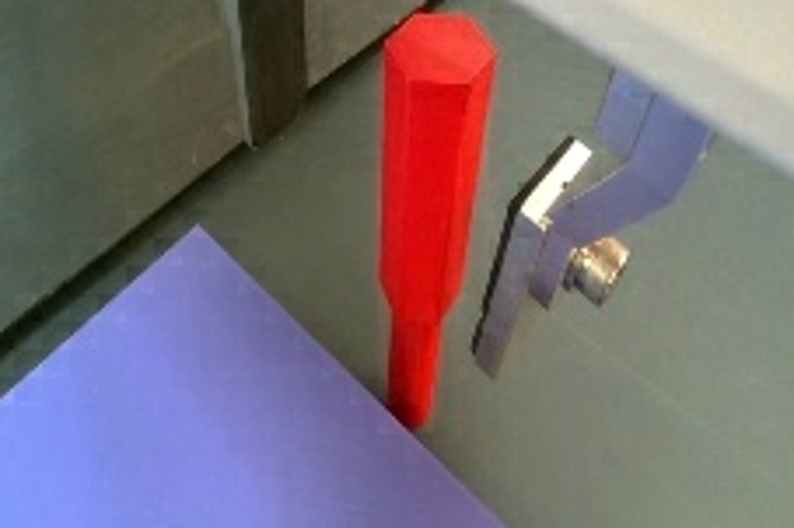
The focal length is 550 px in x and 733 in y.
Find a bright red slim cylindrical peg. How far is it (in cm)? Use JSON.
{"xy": [438, 68], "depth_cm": 10.8}
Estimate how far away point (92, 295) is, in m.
0.219
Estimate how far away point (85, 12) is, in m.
0.217
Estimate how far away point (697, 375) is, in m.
0.191
